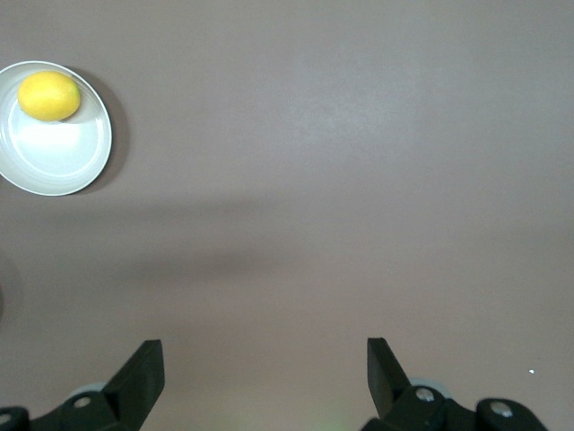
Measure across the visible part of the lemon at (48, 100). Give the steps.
Real size: about 6.6 cm
Edges: (48, 71), (48, 120)
Apparent size = 120 - 71 = 49 px
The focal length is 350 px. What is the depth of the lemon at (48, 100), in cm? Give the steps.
Depth = focal length * real size / apparent size = 350 * 6.6 / 49 = 47.1 cm
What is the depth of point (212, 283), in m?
0.583
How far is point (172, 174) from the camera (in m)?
0.556
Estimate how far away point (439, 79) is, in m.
0.537
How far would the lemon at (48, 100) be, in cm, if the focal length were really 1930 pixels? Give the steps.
Depth = focal length * real size / apparent size = 1930 * 6.6 / 49 = 260.0 cm
